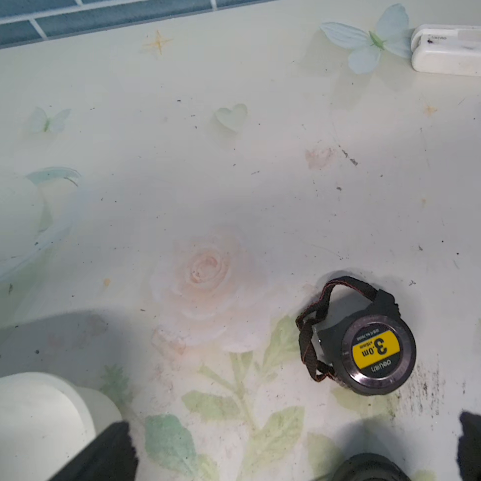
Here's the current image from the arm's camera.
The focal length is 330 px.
[request] Along the gripper's pointing direction, how far is the fingertip plane from the black tape measure near <367, 345>?
[reply] 4.8 in
[request] The black tape measure near <367, 345> sideways from the fingers: how far?
[reply] Right: 2.2 in
